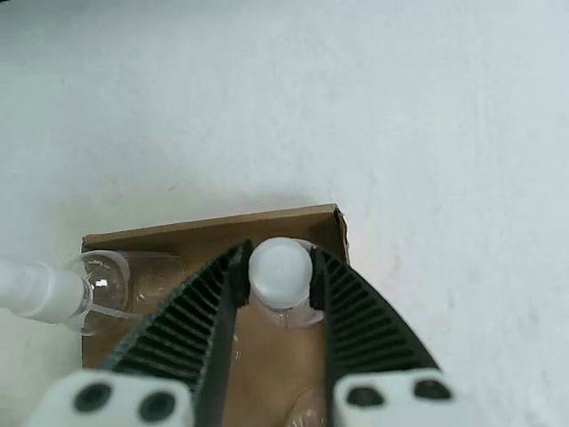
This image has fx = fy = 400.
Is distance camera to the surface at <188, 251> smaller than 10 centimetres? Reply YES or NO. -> NO
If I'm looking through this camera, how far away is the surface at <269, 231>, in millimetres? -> 250 millimetres
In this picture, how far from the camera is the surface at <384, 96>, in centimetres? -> 28.5 centimetres
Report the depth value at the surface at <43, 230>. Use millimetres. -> 309 millimetres
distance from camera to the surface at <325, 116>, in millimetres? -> 290 millimetres
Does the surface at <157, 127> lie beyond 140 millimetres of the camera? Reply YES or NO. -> YES
